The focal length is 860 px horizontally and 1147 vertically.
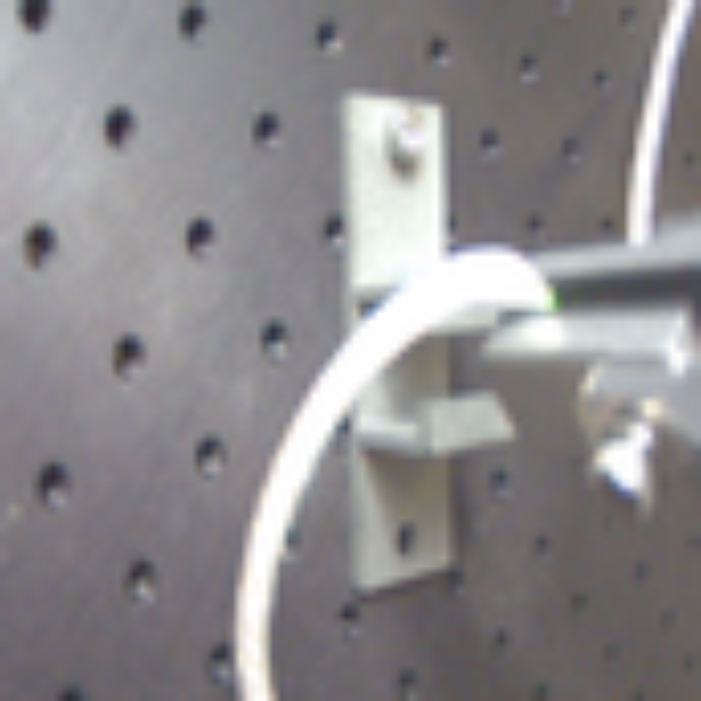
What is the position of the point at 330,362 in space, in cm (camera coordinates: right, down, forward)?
(-0.5, 0.2, 19.8)

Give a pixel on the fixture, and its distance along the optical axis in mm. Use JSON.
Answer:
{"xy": [411, 207], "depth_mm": 208}

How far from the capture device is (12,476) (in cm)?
15.3

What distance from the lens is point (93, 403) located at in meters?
0.163

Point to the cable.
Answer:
(313, 427)

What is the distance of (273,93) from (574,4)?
114 mm

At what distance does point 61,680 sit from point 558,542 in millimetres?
149

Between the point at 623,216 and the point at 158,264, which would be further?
the point at 623,216

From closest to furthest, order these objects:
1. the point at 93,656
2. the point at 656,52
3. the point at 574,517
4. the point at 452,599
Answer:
the point at 93,656, the point at 452,599, the point at 574,517, the point at 656,52

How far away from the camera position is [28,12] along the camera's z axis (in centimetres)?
16.3

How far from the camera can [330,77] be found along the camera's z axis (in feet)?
0.643

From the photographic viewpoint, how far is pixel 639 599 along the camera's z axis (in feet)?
0.907

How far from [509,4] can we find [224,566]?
0.140 meters

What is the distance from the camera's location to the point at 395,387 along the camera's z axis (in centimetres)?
20.3

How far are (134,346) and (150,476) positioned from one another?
21 mm

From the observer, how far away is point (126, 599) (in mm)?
168

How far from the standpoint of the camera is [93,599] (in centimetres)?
16.3

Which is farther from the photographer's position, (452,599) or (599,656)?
(599,656)

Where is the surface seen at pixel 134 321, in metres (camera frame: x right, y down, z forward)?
(-0.043, -0.004, 0.168)
